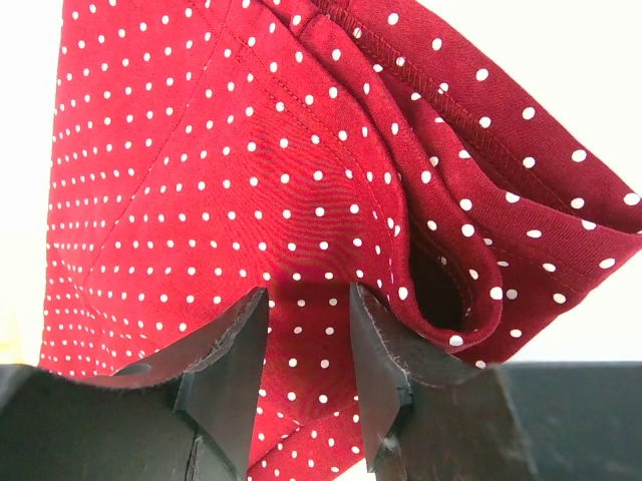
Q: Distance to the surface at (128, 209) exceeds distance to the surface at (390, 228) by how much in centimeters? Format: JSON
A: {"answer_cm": 7.1}
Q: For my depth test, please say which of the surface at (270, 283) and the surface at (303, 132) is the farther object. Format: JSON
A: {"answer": "surface at (270, 283)"}
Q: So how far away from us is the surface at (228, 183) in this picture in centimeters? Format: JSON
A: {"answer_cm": 15.8}
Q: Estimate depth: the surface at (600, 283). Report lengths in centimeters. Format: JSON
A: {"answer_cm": 10.0}
